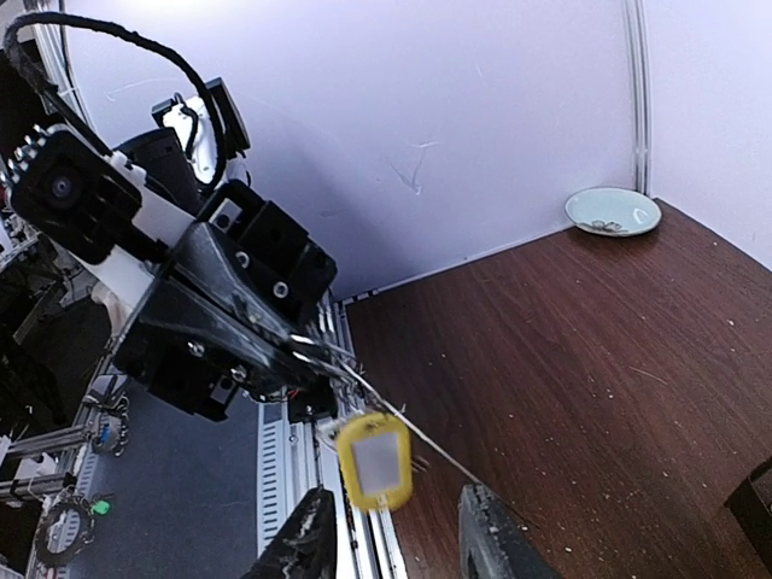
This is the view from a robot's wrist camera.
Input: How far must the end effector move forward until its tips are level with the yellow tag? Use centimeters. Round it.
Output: 2 cm
